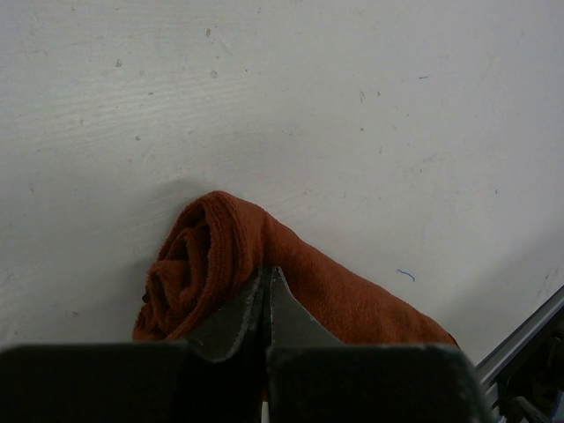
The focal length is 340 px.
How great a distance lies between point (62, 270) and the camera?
0.14 meters

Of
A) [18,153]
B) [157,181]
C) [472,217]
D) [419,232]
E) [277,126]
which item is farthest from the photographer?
[472,217]

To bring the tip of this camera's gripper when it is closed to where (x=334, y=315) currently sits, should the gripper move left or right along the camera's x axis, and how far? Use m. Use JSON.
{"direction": "right", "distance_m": 0.029}

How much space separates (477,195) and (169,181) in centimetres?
26.1

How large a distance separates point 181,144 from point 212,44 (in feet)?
0.16

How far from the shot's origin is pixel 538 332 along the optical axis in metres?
0.38

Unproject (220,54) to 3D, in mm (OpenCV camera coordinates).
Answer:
(-32, -77, 164)

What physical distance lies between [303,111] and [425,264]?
0.16 metres

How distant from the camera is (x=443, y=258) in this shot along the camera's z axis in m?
0.28

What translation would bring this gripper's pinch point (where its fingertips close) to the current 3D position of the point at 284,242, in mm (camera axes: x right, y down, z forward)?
(7, -12, 1)

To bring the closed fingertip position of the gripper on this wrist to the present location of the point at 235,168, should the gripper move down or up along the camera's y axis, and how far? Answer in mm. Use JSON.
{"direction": "up", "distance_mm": 48}

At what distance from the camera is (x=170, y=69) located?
0.15 m

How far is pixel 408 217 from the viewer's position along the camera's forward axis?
252 mm

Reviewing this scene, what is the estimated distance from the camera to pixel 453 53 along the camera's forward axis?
260mm

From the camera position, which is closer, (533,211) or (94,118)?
(94,118)

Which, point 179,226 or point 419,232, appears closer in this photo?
point 179,226

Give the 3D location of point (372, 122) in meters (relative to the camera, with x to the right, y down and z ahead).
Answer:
(0.055, -0.059, 0.222)

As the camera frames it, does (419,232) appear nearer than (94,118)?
No

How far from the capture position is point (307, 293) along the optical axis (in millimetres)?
149

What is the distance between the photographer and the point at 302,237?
20.2 cm

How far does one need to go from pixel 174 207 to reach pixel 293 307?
8.9 centimetres

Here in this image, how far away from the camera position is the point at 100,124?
0.461 feet

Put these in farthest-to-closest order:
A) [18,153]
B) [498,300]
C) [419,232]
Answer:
[498,300]
[419,232]
[18,153]

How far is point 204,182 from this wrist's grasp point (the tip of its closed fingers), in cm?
5.5

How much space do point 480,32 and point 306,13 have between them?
176mm

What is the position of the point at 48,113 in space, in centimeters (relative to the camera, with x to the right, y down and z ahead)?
(-9.2, -3.9, 13.1)
